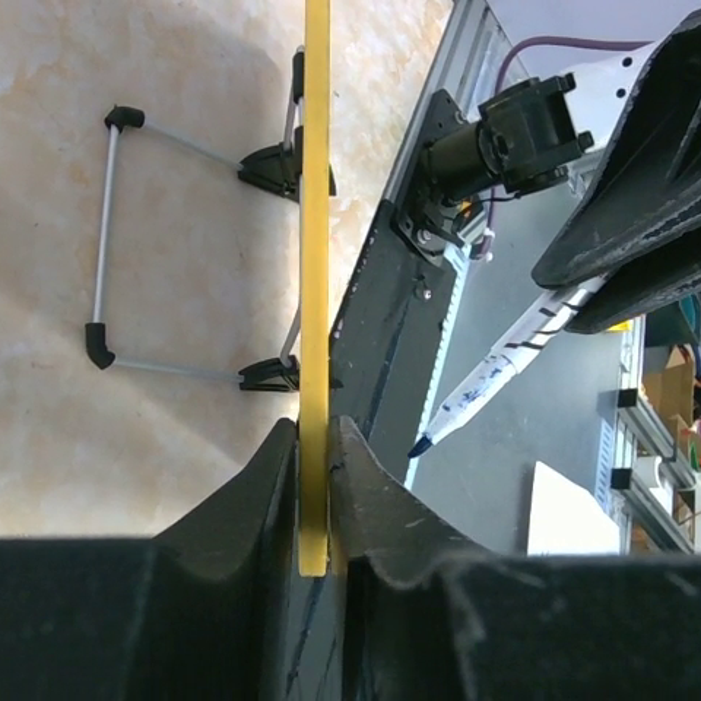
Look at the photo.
lateral correction for the marker (millimeters; use signs: + is right) = +64
the marker approach depth from the jaw tips (millimeters) = 34
